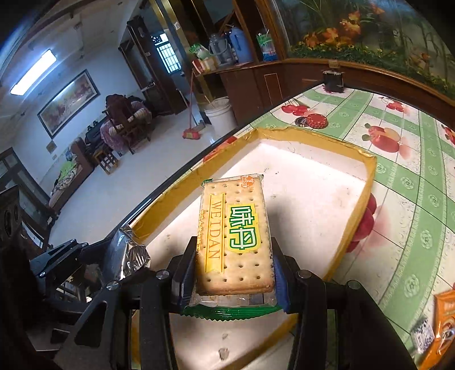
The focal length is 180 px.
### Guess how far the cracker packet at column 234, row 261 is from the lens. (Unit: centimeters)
9.5 centimeters

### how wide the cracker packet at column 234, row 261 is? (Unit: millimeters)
45 millimeters

